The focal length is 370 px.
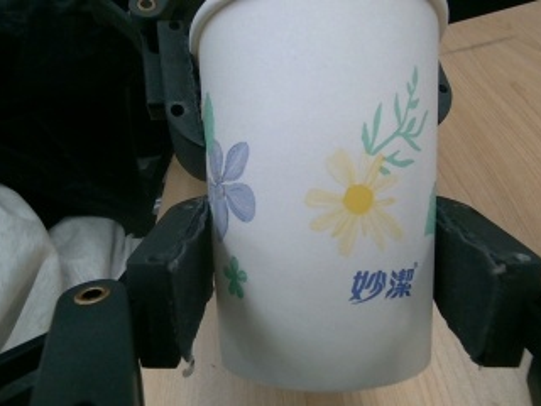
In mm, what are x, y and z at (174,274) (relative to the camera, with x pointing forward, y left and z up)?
(69, 18, -13)

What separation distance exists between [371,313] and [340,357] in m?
0.011

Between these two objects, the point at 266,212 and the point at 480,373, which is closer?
the point at 266,212

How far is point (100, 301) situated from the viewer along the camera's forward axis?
0.066 meters

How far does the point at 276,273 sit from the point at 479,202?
0.228 metres

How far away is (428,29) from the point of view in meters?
0.080

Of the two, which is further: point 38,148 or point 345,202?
point 38,148

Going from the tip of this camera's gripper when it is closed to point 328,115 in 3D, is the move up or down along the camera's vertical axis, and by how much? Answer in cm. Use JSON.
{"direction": "up", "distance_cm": 2.4}

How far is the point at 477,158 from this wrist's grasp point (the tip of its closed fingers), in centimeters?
23.1

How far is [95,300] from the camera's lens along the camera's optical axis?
0.220ft

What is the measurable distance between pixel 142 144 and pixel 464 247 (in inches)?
13.96

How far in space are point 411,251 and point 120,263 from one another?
283mm

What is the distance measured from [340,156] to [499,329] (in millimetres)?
45

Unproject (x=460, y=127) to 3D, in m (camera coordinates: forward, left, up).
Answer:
(0.313, -0.166, 0.066)

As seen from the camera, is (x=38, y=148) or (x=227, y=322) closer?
(x=227, y=322)

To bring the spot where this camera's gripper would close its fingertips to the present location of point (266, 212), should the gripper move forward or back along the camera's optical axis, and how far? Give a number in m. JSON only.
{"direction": "back", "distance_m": 0.033}

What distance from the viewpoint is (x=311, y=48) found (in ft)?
0.241

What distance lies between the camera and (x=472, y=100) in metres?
0.334

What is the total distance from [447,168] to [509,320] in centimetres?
24.1

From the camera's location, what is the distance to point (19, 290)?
0.225 meters

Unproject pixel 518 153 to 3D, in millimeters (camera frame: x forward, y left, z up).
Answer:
(275, -192, 39)

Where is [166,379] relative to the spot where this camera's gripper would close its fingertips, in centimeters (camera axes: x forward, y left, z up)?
(11.2, 7.6, -10.0)

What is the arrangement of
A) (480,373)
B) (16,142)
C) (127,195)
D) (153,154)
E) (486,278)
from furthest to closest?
(153,154) → (127,195) → (16,142) → (480,373) → (486,278)

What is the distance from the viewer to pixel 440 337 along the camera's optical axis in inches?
7.76

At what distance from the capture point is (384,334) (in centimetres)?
7.9

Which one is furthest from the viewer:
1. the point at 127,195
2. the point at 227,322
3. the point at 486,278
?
the point at 127,195

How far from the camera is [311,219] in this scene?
2.98 inches
